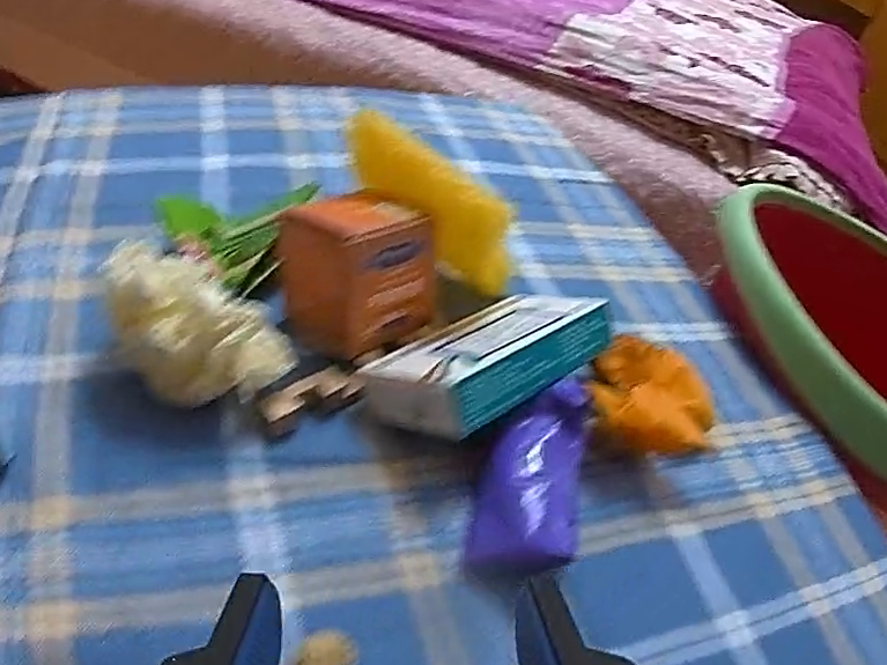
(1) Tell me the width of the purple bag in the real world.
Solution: 3 cm.
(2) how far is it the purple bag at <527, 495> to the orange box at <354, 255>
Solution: 10 cm.
